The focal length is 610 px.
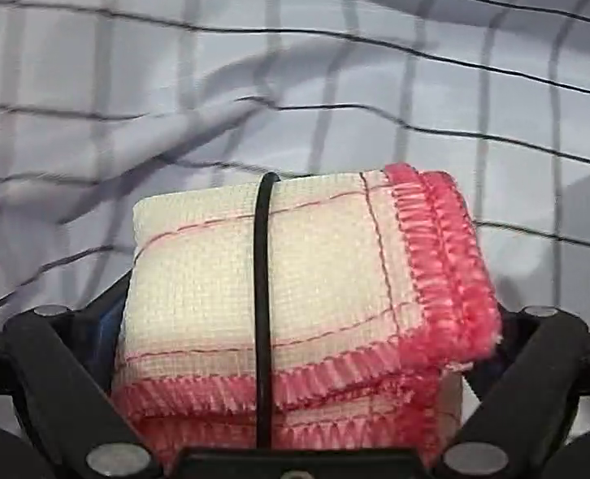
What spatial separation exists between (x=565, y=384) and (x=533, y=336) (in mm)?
19

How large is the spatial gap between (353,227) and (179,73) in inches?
5.75

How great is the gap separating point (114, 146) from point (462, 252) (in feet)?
0.49

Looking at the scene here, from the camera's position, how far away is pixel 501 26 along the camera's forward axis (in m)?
0.27

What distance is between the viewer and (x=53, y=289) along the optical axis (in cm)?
20.1

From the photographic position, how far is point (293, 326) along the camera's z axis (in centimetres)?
10.6

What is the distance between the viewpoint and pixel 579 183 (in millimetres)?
247

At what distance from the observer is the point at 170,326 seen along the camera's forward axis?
0.360 ft

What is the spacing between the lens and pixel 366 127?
0.25m

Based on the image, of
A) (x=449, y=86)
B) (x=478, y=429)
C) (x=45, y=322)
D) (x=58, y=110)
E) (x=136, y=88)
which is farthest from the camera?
(x=449, y=86)

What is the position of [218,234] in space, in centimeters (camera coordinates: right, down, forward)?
(-1.5, -0.1, 12.1)

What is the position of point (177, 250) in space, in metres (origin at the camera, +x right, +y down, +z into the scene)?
(-0.023, 0.002, 0.120)

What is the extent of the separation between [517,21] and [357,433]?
0.769 ft

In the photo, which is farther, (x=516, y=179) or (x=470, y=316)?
(x=516, y=179)

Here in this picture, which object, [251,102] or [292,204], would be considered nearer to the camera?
[292,204]

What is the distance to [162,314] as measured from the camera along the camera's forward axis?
0.11m

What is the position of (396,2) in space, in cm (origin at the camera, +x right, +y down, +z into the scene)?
(4.7, -10.9, 26.2)

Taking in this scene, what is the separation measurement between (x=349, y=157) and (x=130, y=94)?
0.298ft

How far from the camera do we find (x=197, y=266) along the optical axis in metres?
0.12

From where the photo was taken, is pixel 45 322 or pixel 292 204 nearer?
pixel 45 322

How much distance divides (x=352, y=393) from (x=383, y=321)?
0.01 metres

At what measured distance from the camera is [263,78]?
0.25m

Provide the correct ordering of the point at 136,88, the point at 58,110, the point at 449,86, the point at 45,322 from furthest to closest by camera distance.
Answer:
1. the point at 449,86
2. the point at 136,88
3. the point at 58,110
4. the point at 45,322
